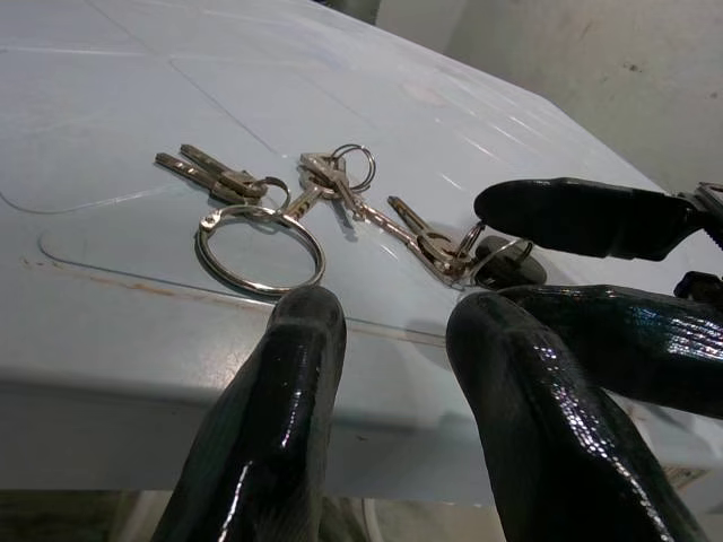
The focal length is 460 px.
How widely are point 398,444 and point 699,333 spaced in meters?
0.081

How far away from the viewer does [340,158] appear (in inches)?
8.58

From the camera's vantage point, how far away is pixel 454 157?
1.043ft

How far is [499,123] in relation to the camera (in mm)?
494

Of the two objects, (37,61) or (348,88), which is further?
(348,88)

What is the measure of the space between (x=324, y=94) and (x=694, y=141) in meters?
0.822

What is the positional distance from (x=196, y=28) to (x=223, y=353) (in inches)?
11.86

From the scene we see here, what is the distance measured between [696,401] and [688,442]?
0.048 m

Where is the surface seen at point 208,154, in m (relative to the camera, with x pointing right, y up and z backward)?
(-0.065, 0.046, -0.184)

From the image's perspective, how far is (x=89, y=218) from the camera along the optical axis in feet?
0.418

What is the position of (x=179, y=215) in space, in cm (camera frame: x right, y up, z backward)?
(-6.0, 1.7, -14.4)

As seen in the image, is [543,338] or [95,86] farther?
[95,86]

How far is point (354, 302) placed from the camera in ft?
0.480

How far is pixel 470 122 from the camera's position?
0.434m

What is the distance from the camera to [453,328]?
106 mm

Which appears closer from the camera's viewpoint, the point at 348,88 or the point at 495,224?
the point at 495,224

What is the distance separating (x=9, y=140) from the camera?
0.140 metres

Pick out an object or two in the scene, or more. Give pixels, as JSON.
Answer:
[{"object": "large ring", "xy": [261, 242]}]
